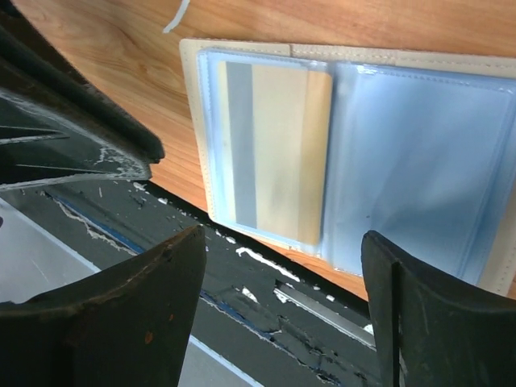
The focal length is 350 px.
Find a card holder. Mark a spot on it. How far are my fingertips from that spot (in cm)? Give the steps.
Where the fingertips would meet: pixel (282, 233), depth ~ 14.9 cm
Card holder: pixel (424, 129), depth ~ 13.2 cm
Forward = object depth - fingertip depth = 13.2 - 14.9 = -1.7 cm
Right of the fingertips ~ 5.5 cm
Down from the fingertips ~ -4.2 cm
Total distance = sqrt(forward**2 + right**2 + down**2) = sqrt((-1.7)**2 + 5.5**2 + (-4.2)**2) = 7.1 cm
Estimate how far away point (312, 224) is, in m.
0.17
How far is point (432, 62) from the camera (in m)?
0.12
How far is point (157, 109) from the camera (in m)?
0.20
